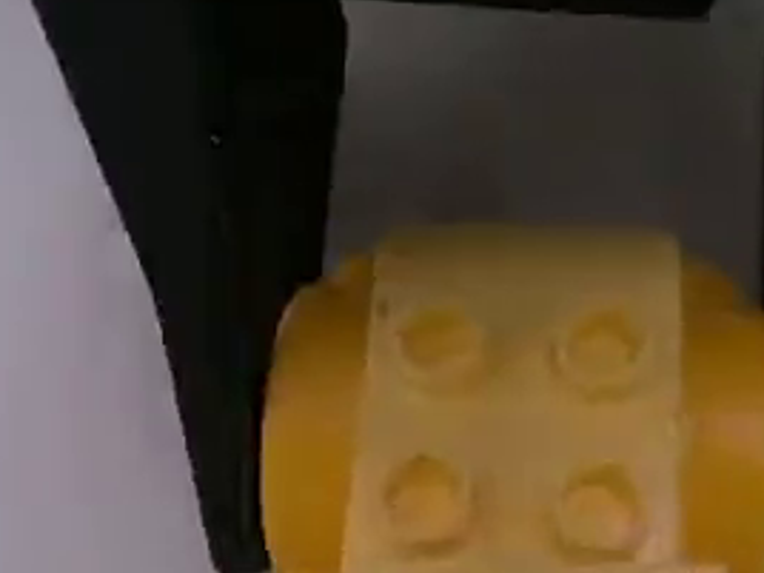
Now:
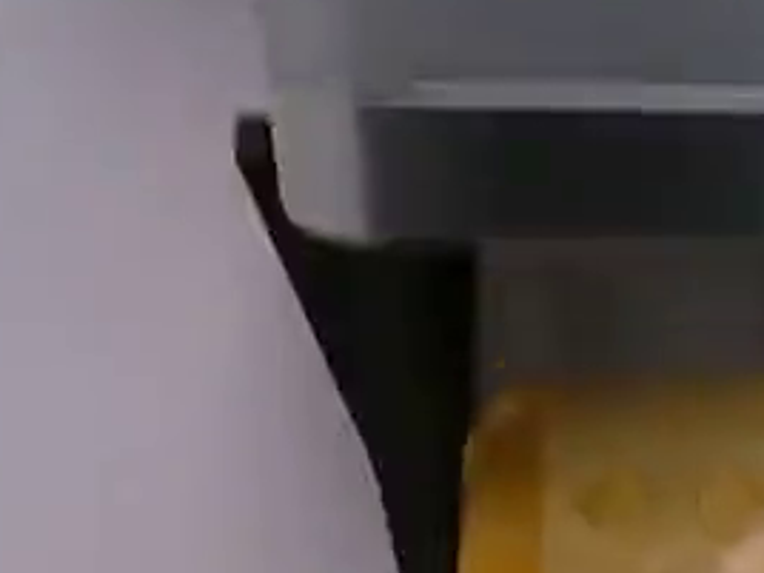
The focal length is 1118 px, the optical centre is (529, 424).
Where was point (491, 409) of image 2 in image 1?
moved
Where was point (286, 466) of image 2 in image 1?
[121, 436]
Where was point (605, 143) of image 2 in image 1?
moved
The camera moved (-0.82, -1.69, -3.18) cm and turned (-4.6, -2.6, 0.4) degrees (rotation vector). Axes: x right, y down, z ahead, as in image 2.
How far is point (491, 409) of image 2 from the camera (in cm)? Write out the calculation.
Match in image 1: it moved, so can't triangulate
Estimated depth ≈ 14.9 cm
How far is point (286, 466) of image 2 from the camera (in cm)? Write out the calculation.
Match in image 1: (121, 436)
Lens distortion: small
Without the rotation = (121, 436) rotated by (4.6, 2.6, -0.4) degrees = (177, 349)
Parallax in y = 349 − 466 = -117 px
Pixels from centre = 349 − 424 = -75 px
Depth = (focal length × move down − pixels from centre × move ahead) ÷ parallax = (1118 × (-1.69) − (-75) × (-3.18)) ÷ (-117) = (-1889.42 − 238.5) ÷ (-117) = -2127.92 ÷ (-117) = 18.2 cm
